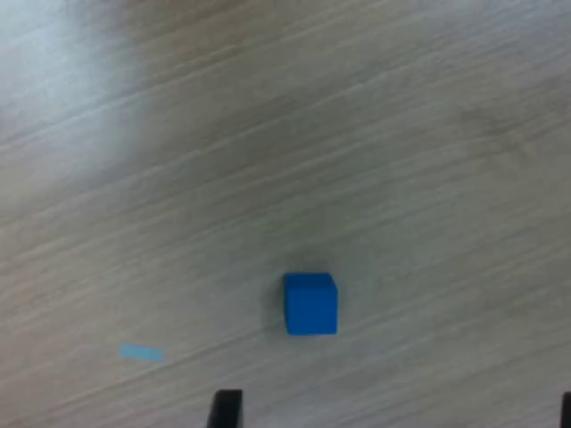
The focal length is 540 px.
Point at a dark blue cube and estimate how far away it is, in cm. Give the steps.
Position in the image: (310, 293)
Opposite edges: (310, 273), (310, 334)
Apparent size = 334 - 273 = 61 px
Physical size ≈ 3.3 cm
Depth = focal length × physical size / apparent size = 540 × 3.3 / 61 = 29.2 cm
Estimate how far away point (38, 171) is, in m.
0.281
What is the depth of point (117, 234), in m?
0.290
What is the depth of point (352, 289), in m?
0.304
